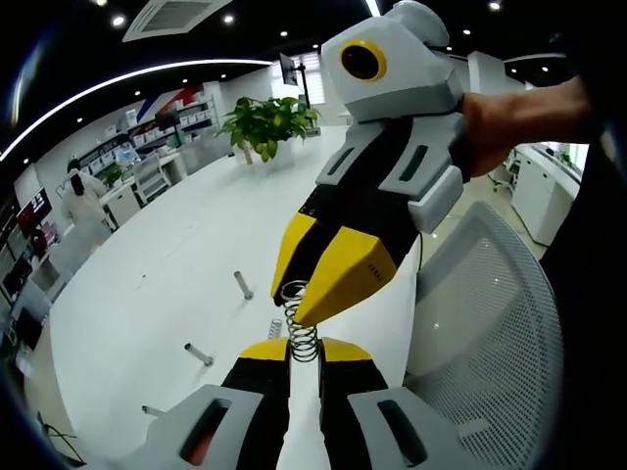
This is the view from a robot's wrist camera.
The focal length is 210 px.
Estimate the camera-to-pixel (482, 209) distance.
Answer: 203 mm
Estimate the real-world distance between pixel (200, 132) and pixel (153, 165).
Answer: 3471 mm
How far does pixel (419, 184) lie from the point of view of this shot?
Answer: 71 mm
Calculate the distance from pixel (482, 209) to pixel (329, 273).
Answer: 264 mm
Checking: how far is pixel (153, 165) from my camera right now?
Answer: 2156 mm
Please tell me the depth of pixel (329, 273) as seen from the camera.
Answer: 79 mm
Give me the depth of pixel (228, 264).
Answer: 404 mm
